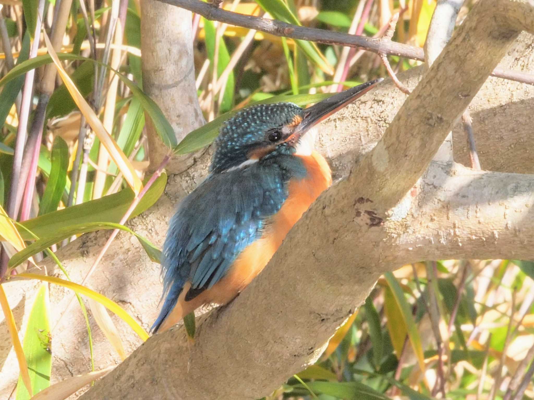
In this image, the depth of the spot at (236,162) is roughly 46.2cm.
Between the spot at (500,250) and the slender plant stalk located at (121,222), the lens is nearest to the spot at (500,250).
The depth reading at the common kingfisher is 41.7cm.
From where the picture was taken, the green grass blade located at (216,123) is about 44.4cm away.
